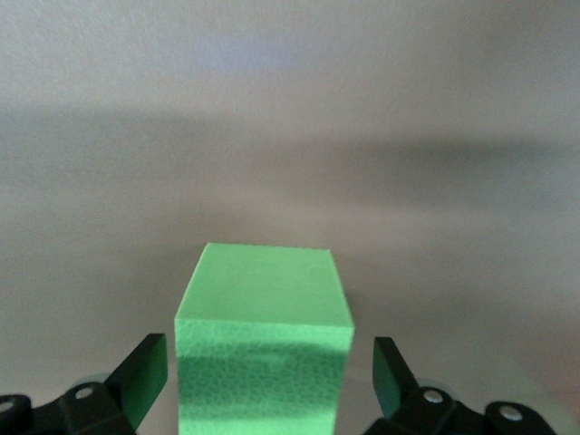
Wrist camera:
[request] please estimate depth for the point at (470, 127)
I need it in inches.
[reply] 6.0
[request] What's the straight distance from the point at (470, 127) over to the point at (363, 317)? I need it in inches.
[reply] 4.2
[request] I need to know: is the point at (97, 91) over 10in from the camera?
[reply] no
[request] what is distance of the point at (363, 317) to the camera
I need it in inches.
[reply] 7.3
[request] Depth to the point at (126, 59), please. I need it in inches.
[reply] 5.3
